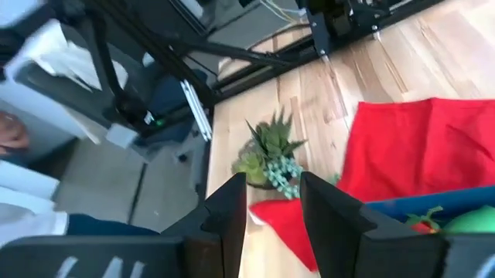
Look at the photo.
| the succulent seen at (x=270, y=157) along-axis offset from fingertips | 25.9cm |
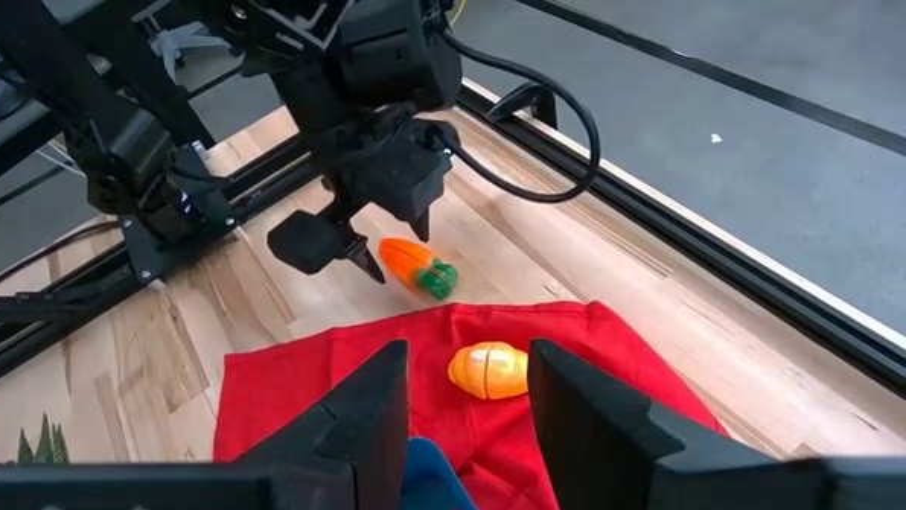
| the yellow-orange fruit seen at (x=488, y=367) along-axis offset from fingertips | 23.2cm |
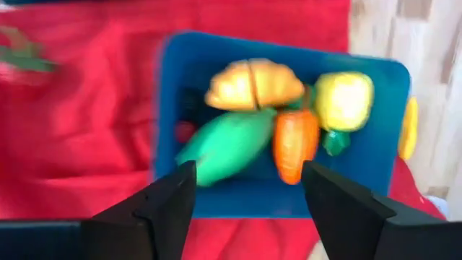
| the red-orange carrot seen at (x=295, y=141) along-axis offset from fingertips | 8.0cm |
